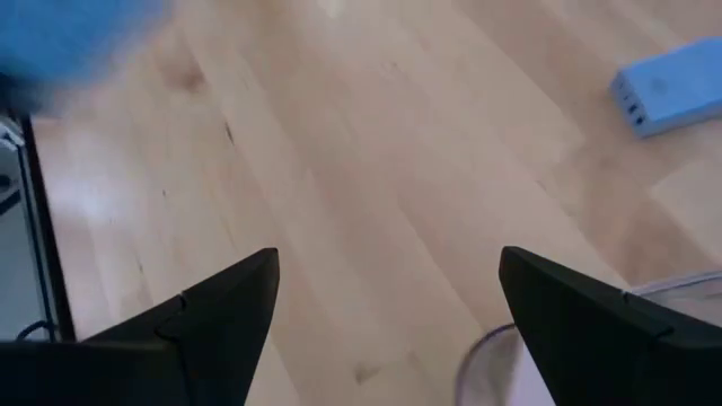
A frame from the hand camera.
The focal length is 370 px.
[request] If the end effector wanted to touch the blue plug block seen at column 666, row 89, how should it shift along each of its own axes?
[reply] right by 0.182 m; up by 0.041 m; forward by 0.142 m
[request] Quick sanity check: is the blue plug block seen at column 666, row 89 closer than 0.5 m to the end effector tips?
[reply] yes
